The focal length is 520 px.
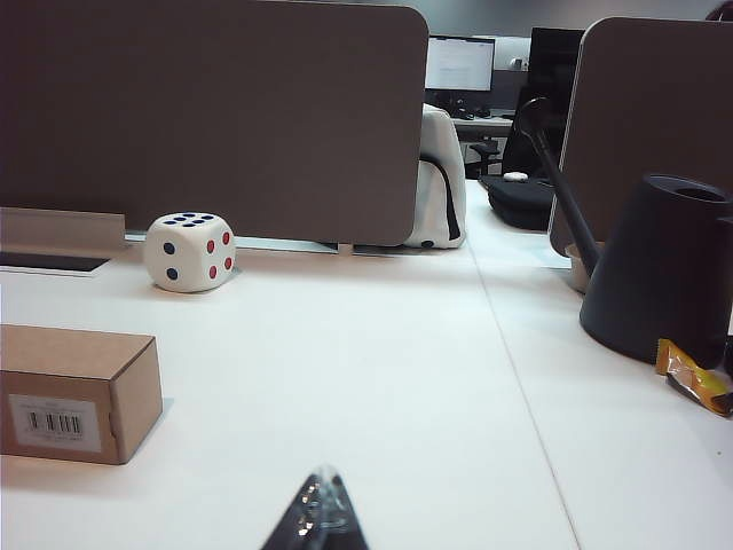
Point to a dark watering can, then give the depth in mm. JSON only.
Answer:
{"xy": [659, 269], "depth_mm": 516}

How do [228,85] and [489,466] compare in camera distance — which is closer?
[489,466]

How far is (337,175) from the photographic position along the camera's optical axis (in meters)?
0.74

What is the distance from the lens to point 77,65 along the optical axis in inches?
27.55

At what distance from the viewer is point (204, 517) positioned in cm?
32.1

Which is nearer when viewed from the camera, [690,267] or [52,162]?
[690,267]

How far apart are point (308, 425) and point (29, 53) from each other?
2.127 ft

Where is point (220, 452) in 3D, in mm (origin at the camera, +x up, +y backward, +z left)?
(-128, -375, 110)

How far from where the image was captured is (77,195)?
0.77 m

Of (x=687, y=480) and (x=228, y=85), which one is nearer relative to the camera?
(x=687, y=480)

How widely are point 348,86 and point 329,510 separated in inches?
21.28

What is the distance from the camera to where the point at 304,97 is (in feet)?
2.31

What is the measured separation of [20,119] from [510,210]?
0.81m

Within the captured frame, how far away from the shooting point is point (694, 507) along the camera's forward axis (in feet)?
1.15

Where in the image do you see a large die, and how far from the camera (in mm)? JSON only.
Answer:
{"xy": [191, 251], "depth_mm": 611}

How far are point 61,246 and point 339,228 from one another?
1.325ft

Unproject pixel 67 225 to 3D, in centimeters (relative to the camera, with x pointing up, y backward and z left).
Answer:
(6.9, -75.2, 43.9)

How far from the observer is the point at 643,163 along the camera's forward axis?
71.8cm

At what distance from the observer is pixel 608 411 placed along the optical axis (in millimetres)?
449
